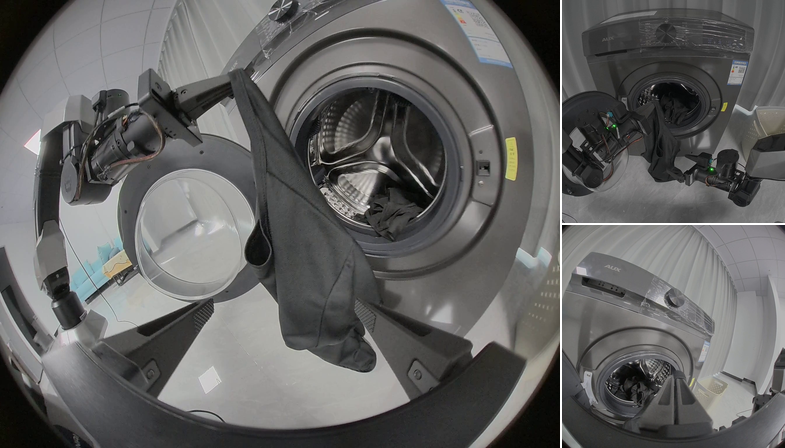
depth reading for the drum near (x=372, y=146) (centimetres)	41
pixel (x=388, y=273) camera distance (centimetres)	28
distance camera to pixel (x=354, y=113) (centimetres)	39
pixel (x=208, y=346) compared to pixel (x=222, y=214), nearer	pixel (x=222, y=214)
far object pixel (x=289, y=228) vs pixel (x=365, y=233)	pixel (x=365, y=233)
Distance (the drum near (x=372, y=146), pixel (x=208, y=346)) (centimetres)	101
